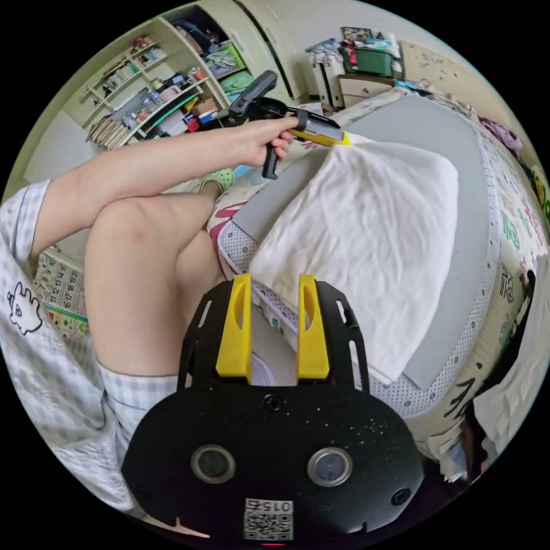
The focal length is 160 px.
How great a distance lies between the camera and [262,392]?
0.154ft

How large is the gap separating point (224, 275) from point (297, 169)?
326 mm

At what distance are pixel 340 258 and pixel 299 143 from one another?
41.5 cm

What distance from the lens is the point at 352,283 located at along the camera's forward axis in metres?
0.219

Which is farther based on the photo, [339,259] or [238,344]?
[339,259]

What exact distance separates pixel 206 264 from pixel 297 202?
0.245 meters

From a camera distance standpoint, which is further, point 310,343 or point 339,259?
point 339,259

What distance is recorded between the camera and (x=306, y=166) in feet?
1.098

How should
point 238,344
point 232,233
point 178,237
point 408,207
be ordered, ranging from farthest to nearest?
point 232,233 → point 178,237 → point 408,207 → point 238,344

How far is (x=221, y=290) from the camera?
99mm

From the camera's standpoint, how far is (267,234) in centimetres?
30.7

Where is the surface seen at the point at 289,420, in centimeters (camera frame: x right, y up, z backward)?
(0.4, -4.5, -3.9)

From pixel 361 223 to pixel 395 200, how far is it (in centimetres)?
8.8

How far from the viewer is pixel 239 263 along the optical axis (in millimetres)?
332

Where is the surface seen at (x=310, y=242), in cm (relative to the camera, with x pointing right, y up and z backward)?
(5.6, 6.1, -26.0)

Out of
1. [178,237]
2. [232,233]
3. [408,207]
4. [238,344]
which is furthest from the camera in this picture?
[232,233]

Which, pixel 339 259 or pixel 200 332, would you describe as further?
pixel 339 259

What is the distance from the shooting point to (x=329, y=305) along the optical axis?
0.291 feet

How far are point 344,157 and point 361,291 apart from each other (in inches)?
12.20

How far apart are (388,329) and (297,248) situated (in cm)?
18.7

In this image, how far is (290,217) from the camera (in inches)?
11.39

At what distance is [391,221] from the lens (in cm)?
22.1

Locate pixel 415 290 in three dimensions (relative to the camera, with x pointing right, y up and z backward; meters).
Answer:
(0.199, -0.018, -0.180)
